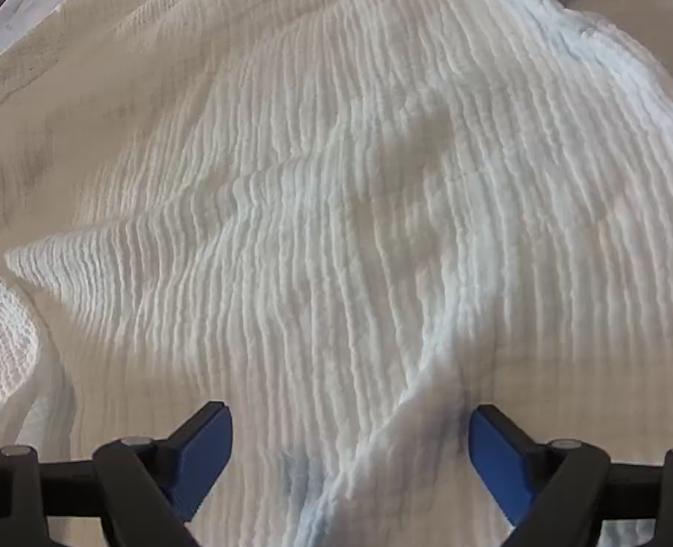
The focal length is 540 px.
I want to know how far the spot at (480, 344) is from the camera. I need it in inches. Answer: Approximately 6.4 inches.
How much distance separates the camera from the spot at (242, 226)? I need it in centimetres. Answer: Approximately 23.3 centimetres.
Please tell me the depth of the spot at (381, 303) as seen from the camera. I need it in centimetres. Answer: Approximately 18.6 centimetres.
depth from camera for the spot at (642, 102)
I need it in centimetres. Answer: Approximately 16.8 centimetres.
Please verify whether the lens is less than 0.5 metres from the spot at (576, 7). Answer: Yep.
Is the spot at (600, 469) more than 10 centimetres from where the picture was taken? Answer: Nope.
